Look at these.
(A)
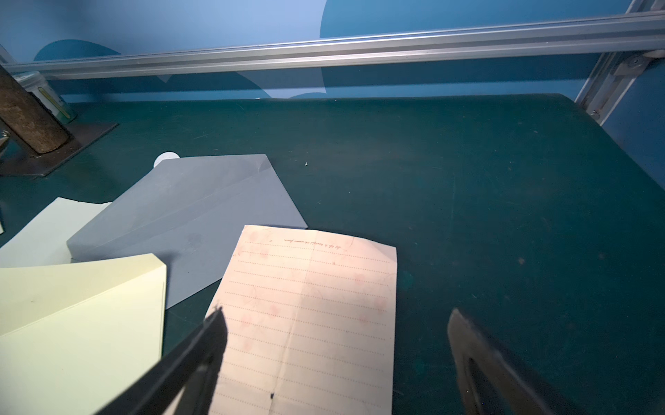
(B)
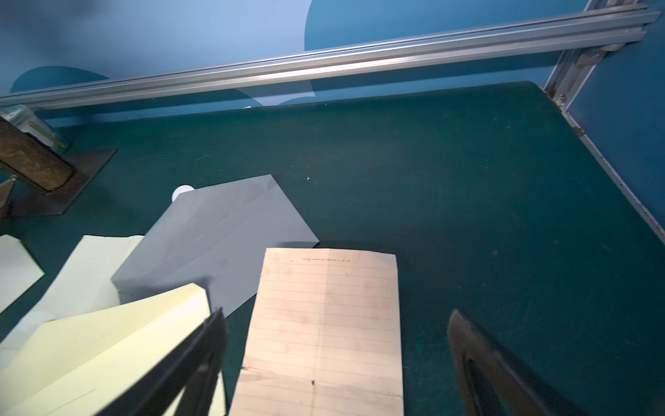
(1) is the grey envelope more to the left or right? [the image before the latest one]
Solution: left
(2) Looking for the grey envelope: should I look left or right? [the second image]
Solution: left
